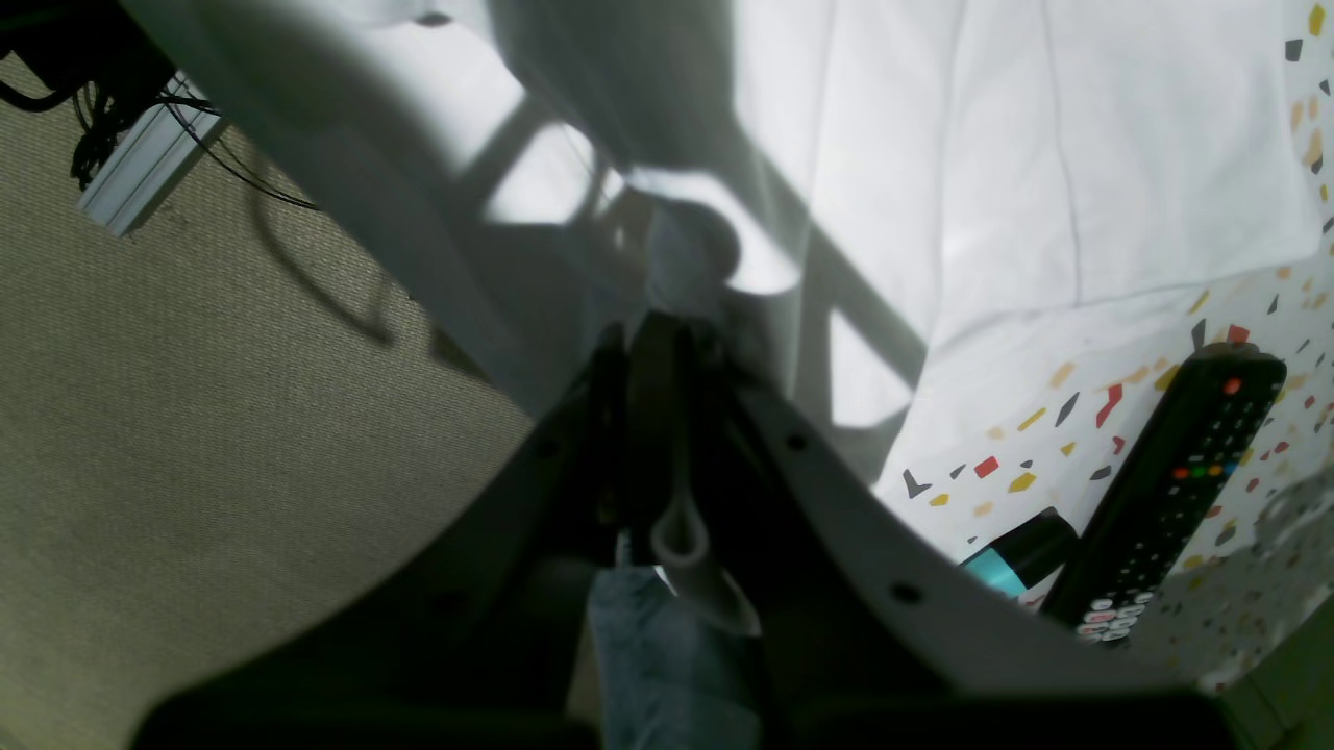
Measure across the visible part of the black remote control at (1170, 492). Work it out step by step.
Actual span ≈ 4.4 cm
Endpoints: (1125, 463), (1205, 515)
Span in the image = √((1205 - 1125)² + (515 - 463)²) = 95 px
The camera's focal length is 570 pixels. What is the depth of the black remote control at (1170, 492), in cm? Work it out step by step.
Distance from the camera = focal length · actual span / span in the image = 570 · 4.4 / 95 = 26.4 cm
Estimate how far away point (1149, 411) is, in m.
0.252
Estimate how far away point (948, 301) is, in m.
0.191
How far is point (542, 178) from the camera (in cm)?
13.1
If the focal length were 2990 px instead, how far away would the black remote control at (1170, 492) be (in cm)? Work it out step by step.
Distance from the camera = focal length · actual span / span in the image = 2990 · 4.4 / 95 = 138.5 cm
